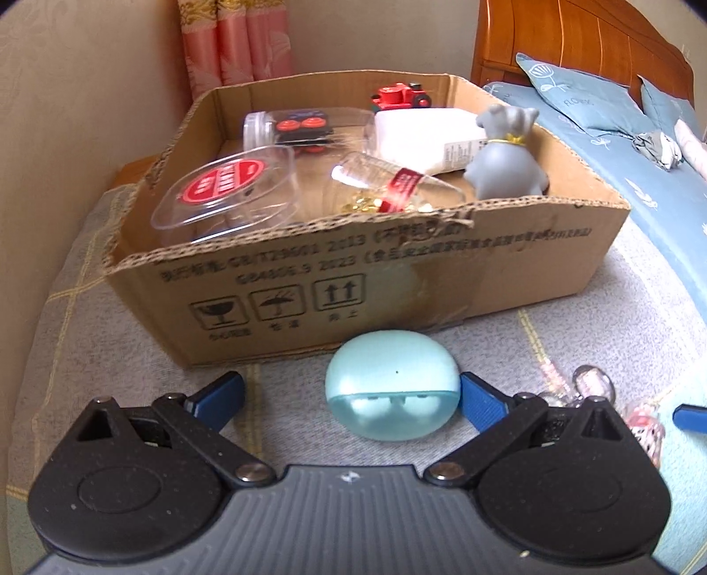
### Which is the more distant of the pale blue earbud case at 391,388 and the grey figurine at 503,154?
grey figurine

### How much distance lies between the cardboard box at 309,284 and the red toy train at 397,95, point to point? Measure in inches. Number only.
8.9

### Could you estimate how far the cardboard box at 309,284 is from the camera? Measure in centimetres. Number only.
12.1

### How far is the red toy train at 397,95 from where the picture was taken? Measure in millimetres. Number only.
253

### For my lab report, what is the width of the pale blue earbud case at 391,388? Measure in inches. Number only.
2.2

